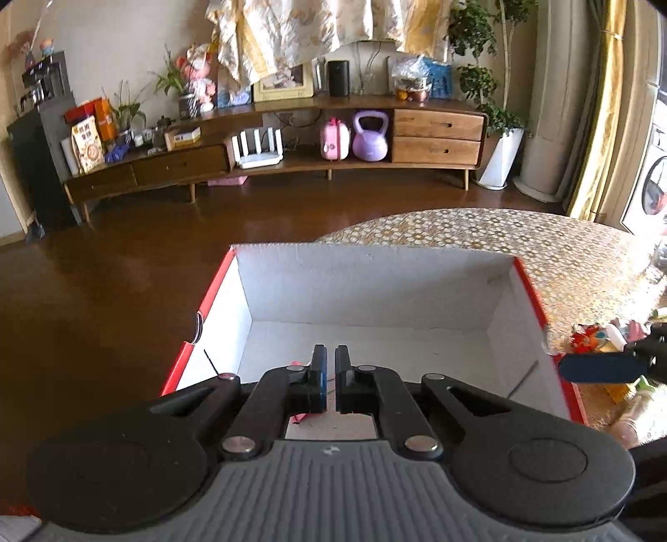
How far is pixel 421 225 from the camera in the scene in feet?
1.70

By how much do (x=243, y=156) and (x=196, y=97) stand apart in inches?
17.59

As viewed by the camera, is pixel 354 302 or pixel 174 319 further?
pixel 174 319

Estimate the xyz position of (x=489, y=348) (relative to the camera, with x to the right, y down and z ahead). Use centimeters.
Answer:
(17.9, 7.9, 31.4)

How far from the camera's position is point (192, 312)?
1.11 metres

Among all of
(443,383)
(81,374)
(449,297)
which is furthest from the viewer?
(81,374)

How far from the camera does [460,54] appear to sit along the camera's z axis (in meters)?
1.26

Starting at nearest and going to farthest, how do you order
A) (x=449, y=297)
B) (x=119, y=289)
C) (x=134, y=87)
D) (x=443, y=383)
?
(x=443, y=383)
(x=449, y=297)
(x=119, y=289)
(x=134, y=87)

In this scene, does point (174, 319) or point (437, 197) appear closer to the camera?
point (174, 319)

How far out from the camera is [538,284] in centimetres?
40.1

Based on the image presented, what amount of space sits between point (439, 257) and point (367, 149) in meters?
1.37

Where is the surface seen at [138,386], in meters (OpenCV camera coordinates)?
(-0.652, 0.368, 0.869)

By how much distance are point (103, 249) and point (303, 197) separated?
118.0 cm

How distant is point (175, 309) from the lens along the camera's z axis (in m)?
1.11

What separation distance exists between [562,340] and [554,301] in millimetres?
72

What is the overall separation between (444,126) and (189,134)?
133.0 centimetres

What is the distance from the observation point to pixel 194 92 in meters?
1.39

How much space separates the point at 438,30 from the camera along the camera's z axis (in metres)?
1.19

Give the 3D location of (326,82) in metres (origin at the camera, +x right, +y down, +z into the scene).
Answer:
(-0.022, -1.084, 1.499)

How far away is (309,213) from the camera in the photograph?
1530 millimetres

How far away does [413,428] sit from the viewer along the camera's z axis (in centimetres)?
6.4

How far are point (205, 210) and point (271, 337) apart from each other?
147.7cm

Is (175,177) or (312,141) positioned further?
(312,141)
